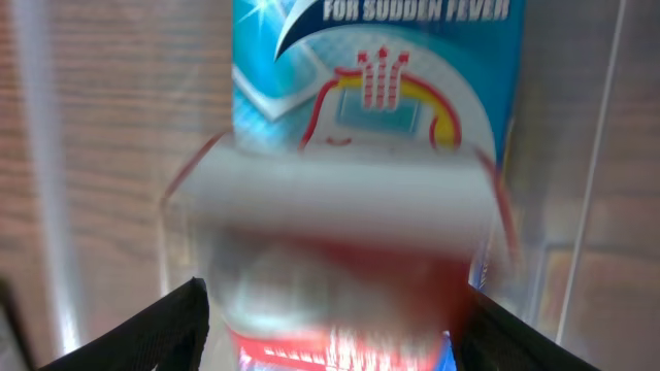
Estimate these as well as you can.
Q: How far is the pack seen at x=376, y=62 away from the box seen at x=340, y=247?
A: ~6.7 cm
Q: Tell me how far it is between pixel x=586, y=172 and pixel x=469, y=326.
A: ~11.3 cm
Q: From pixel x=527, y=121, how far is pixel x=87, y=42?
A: ~21.3 cm
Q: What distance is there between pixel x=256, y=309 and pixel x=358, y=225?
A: ~4.3 cm
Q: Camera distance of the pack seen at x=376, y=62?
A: ~11.9 cm
